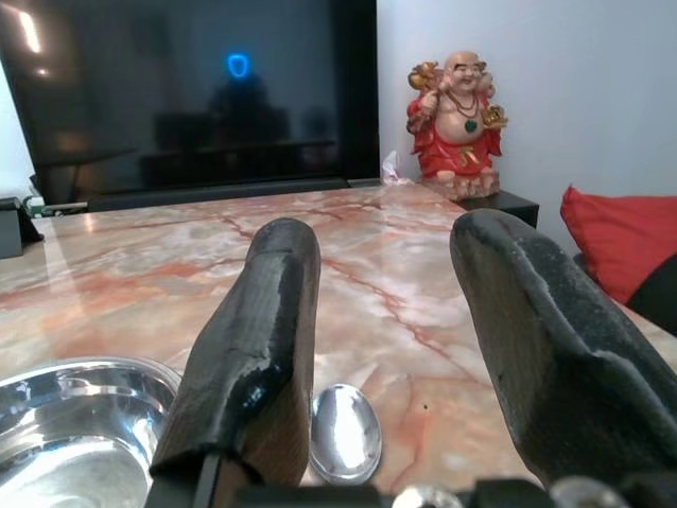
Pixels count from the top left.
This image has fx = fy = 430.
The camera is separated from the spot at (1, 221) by 59 centimetres.
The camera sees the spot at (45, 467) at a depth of 21 centimetres.
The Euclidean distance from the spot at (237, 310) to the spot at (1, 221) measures 70 centimetres.
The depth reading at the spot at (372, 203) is 74 centimetres.
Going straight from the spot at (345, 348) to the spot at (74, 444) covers 18 centimetres.
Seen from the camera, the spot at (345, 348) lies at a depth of 33 centimetres.
